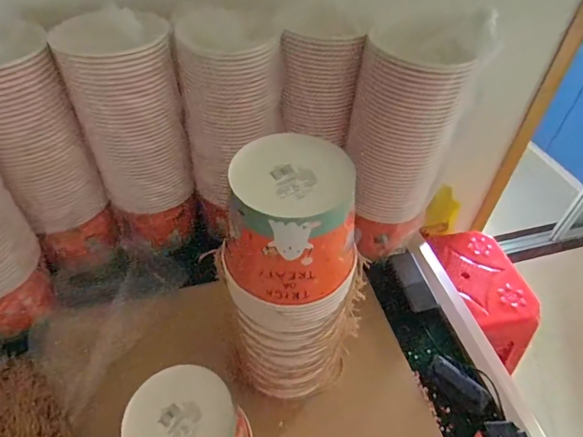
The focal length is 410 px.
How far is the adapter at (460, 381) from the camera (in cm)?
66.9
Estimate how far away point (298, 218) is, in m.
0.383
